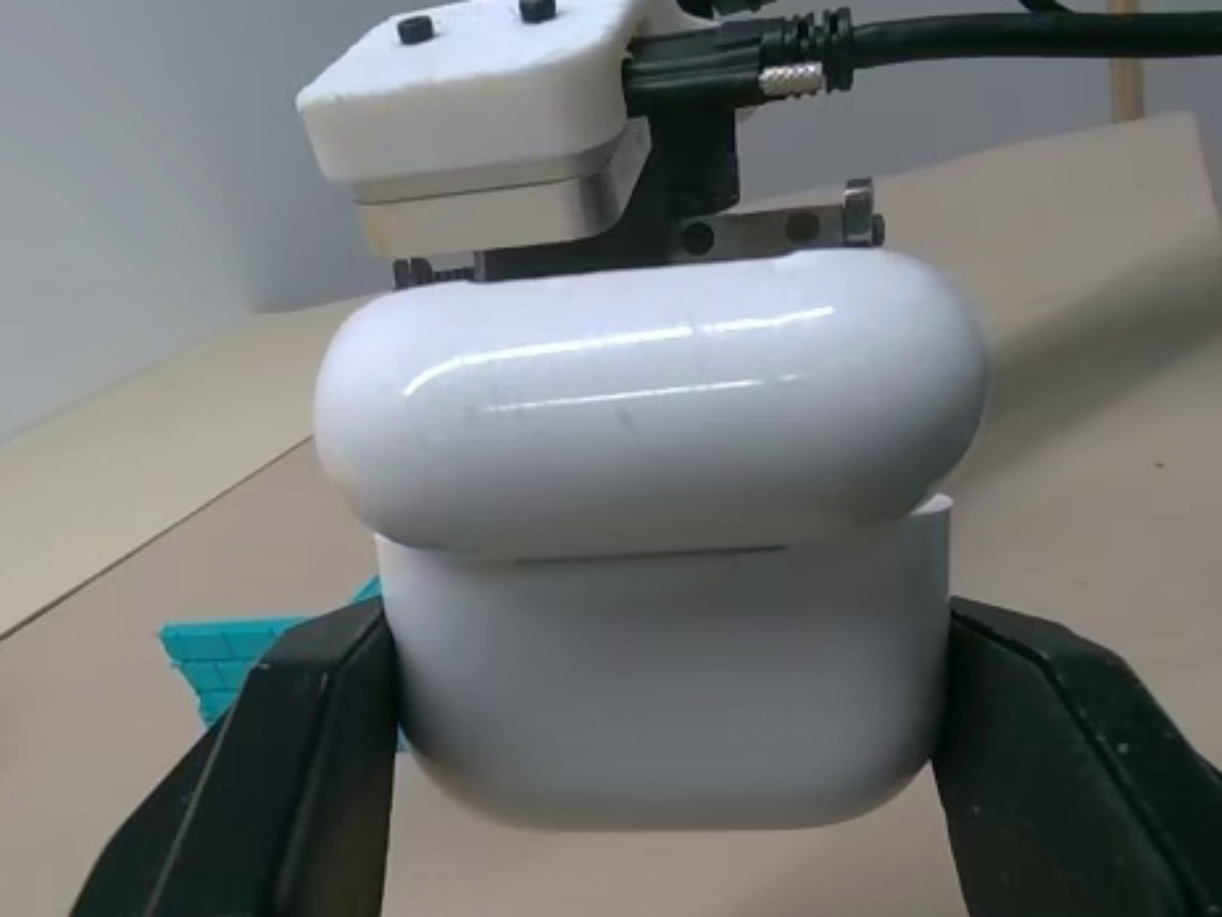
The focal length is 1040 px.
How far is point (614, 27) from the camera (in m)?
0.13
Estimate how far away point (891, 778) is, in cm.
8.5
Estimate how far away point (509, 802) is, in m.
0.09
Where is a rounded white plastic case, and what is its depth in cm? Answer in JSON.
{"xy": [643, 488], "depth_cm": 7.2}
